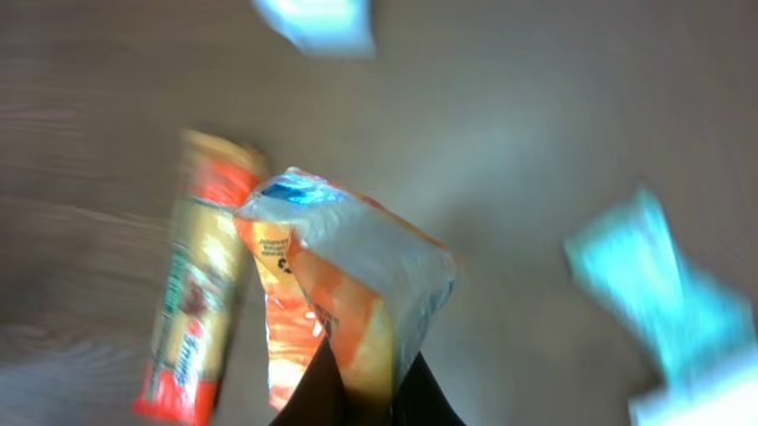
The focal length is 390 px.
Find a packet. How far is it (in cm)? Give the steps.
Location: (222, 167)
Endpoints: (168, 273), (236, 286)
Apparent span = √((236 - 168)² + (286 - 273)²) = 69 px
Actual span ≈ 7.5 cm
Distance from the camera = focal length · actual span / apparent span = 390 · 7.5 / 69 = 42.4 cm
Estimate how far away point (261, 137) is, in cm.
42.8
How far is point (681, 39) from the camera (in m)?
0.342
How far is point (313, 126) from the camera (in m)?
0.415
